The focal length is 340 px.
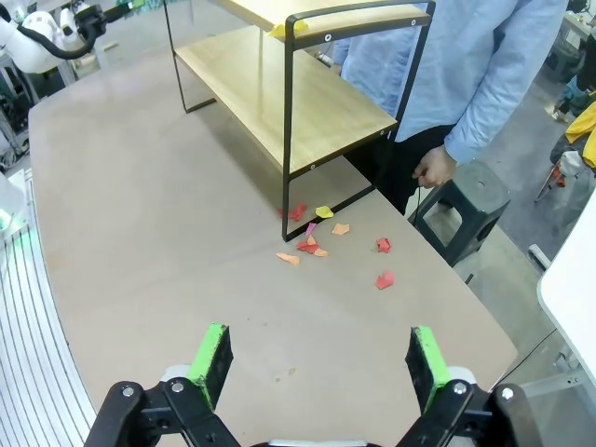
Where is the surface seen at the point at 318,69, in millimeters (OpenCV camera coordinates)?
(48, -270, 518)

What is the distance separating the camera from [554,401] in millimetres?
941

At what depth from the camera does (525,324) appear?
113.7 cm

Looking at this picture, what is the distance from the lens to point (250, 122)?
1.512ft

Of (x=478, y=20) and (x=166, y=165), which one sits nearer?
(x=478, y=20)

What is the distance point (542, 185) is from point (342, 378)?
5.751 ft

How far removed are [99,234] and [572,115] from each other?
2947mm

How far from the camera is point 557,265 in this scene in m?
0.452

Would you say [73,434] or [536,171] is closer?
[73,434]

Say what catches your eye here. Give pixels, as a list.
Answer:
- grey stool [461,209]

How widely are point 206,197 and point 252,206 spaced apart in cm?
9.2

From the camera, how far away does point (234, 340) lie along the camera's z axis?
1.538 ft

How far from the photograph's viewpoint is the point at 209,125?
2.331ft

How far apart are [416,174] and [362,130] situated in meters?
0.420

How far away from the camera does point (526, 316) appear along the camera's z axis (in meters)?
1.152

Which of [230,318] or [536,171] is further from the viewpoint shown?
[536,171]

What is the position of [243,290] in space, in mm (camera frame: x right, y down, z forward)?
(-71, 87, 508)

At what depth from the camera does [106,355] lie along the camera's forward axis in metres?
0.468
